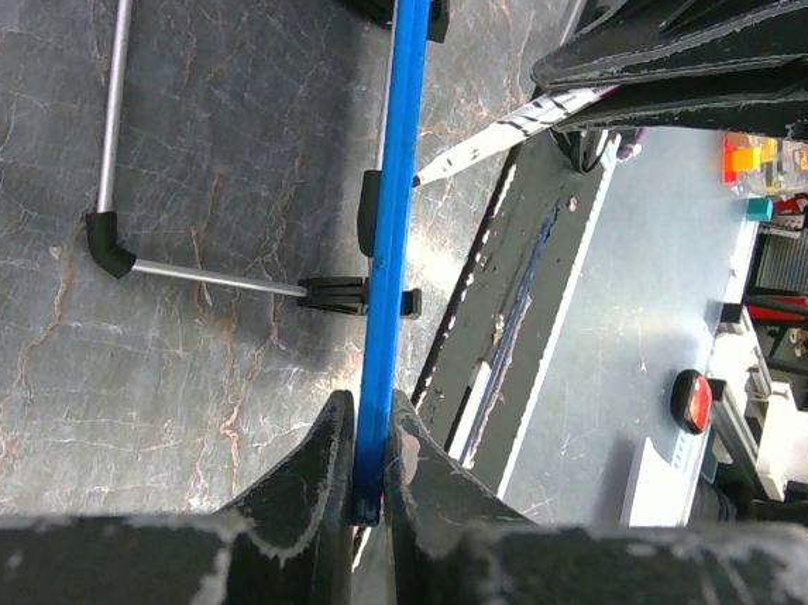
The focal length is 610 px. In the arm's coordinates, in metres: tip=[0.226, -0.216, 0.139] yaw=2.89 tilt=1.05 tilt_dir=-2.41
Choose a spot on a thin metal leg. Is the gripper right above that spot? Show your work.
Thin metal leg: at (114, 92)
Going straight down, the gripper lands at: (140, 357)
Gap right in the image ~ -0.009 m
Gap up in the image ~ 0.101 m
Image right, in the arm's axes = (cos(yaw), sin(yaw)) = (cos(2.89), sin(2.89)) = (-0.969, 0.249)
Image up, in the arm's axes = (-sin(yaw), cos(yaw)) = (-0.249, -0.969)
Move = gap right * image right + gap up * image up = -0.009 * (-0.969, 0.249) + 0.101 * (-0.249, -0.969) = (-0.016, -0.100) m
Target = tip + move = (0.226, -0.216) + (-0.016, -0.100) = (0.210, -0.316) m
Distance to move = sqrt((-0.016)**2 + (-0.100)**2) = 0.101 m
Lined up (within 0.02 m)? 0.101 >= 0.02, so no
